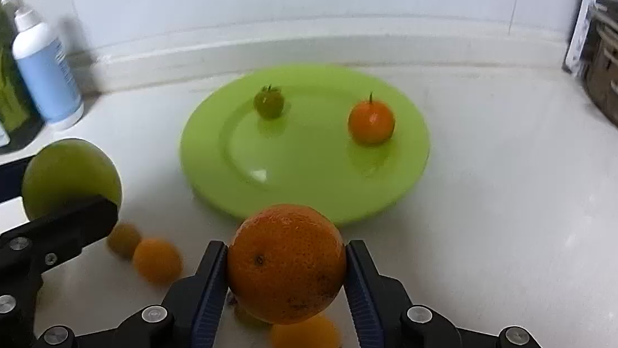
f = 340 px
Measuring distance in pixels from the image's bottom edge, which of the dull yellow fruit at [307, 343] or the big orange at [285, 255] is closer? Format: JSON

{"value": "the dull yellow fruit"}

If y coordinates were measured upward from the bottom edge of the photo, which of the big orange at [285, 255] or the small orange at [371, 122] would have the larger y? Format: JSON

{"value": "the small orange"}

